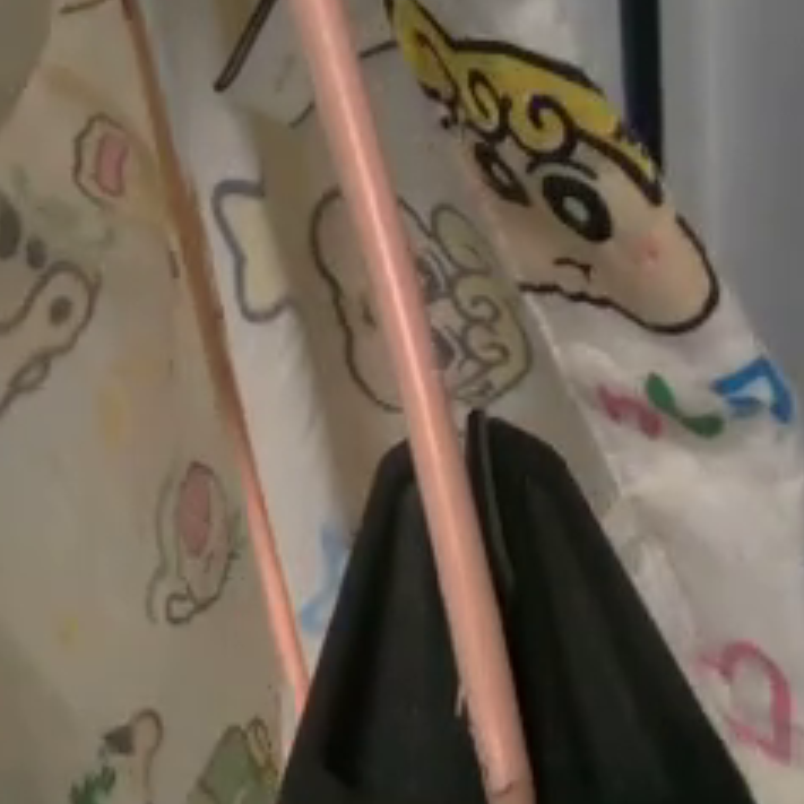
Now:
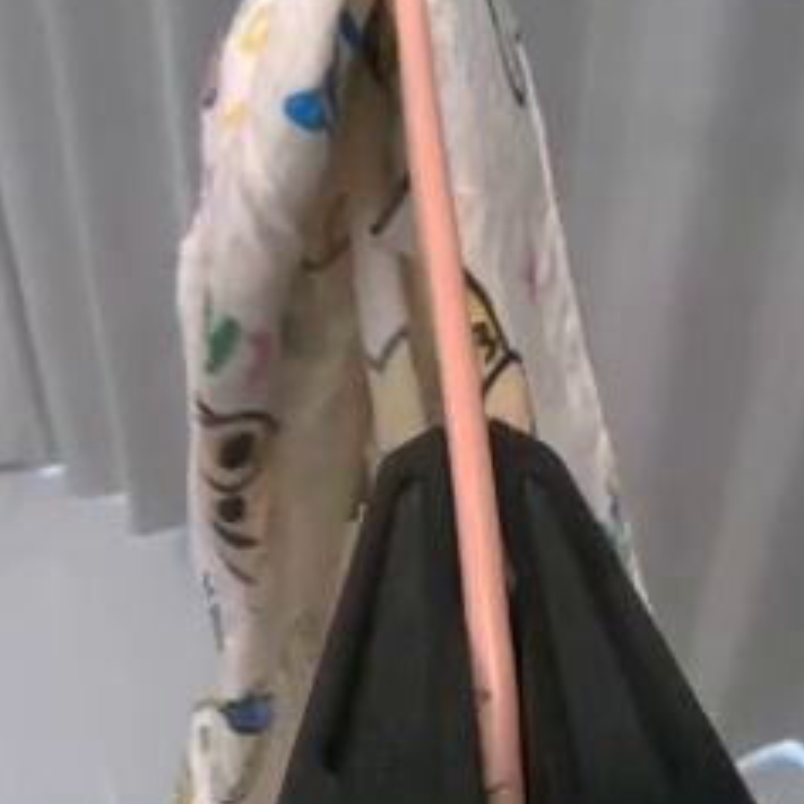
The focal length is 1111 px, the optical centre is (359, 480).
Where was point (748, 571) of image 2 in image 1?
out of view
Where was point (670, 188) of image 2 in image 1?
out of view
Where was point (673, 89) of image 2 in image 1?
out of view
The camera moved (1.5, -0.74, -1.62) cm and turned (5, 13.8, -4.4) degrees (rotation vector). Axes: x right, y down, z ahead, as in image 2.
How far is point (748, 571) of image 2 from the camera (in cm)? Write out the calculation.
Match in image 1: out of view, so can't triangulate
Estimated depth ~ 132.3 cm
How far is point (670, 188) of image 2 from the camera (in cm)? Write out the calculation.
Match in image 1: out of view, so can't triangulate
Estimated depth ~ 114.0 cm
